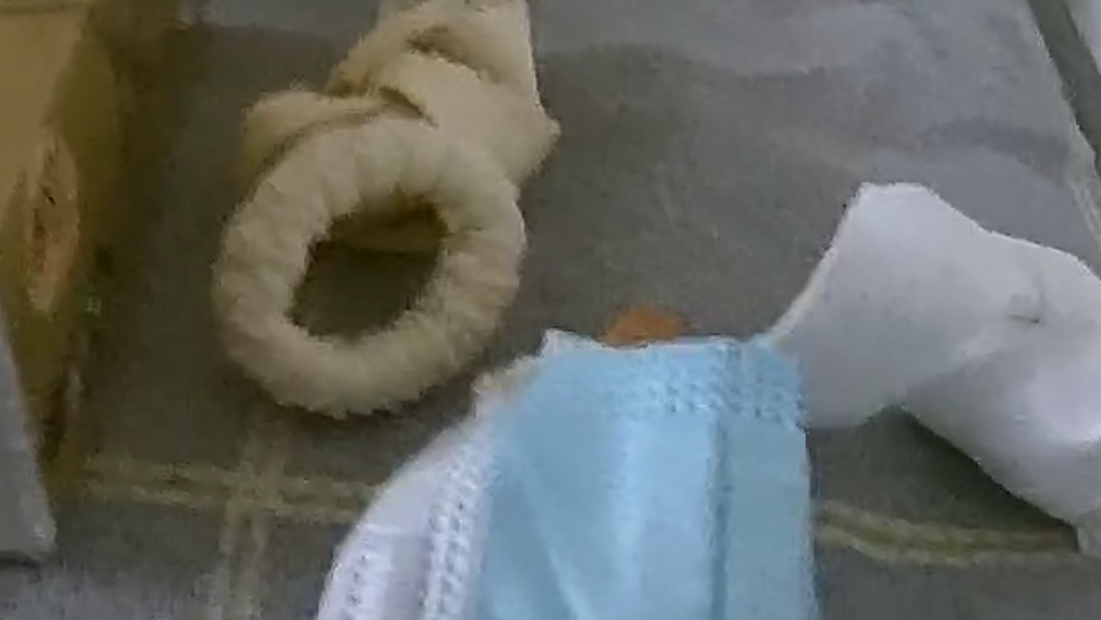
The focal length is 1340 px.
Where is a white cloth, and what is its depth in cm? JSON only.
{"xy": [1024, 346], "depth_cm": 18.1}
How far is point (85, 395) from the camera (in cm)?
18.4
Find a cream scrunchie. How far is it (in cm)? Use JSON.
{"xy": [364, 280], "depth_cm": 21.4}
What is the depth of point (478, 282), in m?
0.199
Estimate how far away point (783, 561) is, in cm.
14.1
